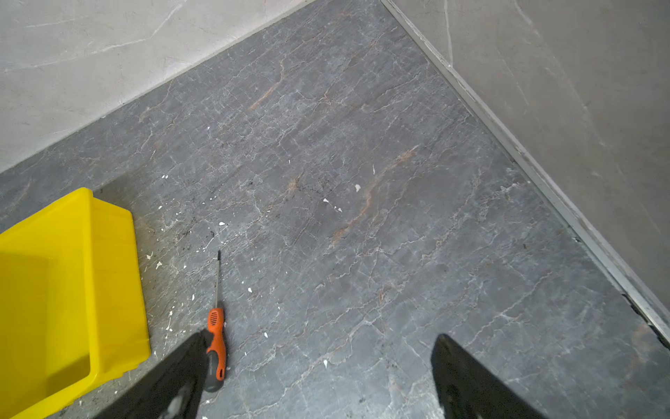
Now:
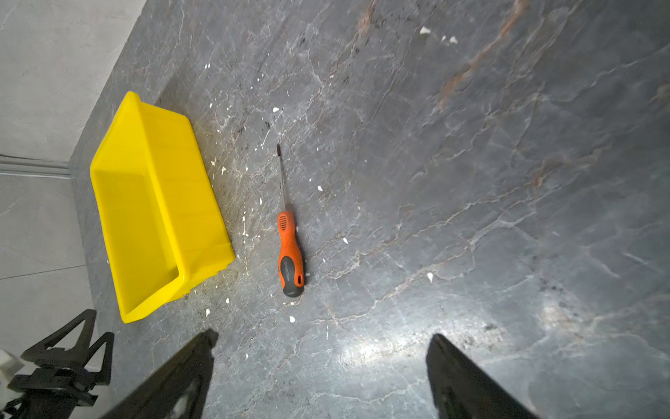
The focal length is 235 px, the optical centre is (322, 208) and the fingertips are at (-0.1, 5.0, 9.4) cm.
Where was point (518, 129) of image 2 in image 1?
[371, 265]
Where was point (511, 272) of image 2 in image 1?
[371, 356]
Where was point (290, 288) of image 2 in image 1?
[211, 382]
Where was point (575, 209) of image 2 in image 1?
[398, 314]
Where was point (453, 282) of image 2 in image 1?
[339, 366]
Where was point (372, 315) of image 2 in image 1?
[282, 403]
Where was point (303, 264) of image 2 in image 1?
[226, 358]
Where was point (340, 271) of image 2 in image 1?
[258, 363]
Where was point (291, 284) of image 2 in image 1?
[213, 377]
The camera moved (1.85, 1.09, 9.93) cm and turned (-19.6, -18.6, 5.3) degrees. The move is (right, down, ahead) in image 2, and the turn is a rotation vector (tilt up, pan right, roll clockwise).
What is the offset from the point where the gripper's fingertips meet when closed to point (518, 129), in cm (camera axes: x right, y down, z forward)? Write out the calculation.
Match in image 1: (371, 265)
Lens distortion: small
Without the rotation = (371, 265) rotated by (19.6, 18.6, -5.3) degrees = (460, 176)
Parallax in x = 460 - 518 = -58 px
Pixels from centre = 460 - 322 = 138 px
Depth = (focal length · move right - pixels from centre · move ahead) / parallax = (235 · 1.85 - 138 · 9.93) / (-58) = (434.75 - 1370.34) / (-58) = -935.59 / (-58) = 16.1 cm
Right of the camera ≈ 13.5 cm
Down from the camera ≈ -5.1 cm
Offset = (right, down, depth) - fingertips = (13.5, -5.1, 16.1) - (-0.1, 5.0, 9.4) = (13.6, -10.1, 6.7) cm
Would closing now pinch that exact spot? no
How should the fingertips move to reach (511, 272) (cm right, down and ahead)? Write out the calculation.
Match in image 1: (371, 356)
Lens distortion: small
Without the rotation = (371, 356) rotated by (19.6, 18.6, -5.3) degrees = (456, 263)
Parallax in x = 456 - 511 = -55 px
Pixels from centre = 456 - 322 = 134 px
Depth = (focal length · move right - pixels from centre · move ahead) / parallax = (235 · 1.85 - 134 · 9.93) / (-55) = (434.75 - 1330.62) / (-55) = -895.87 / (-55) = 16.3 cm
Right of the camera ≈ 13.2 cm
Down from the camera ≈ 4.2 cm
Offset = (right, down, depth) - fingertips = (13.2, 4.2, 16.3) - (-0.1, 5.0, 9.4) = (13.3, -0.8, 6.9) cm
Would closing now pinch that exact spot? no
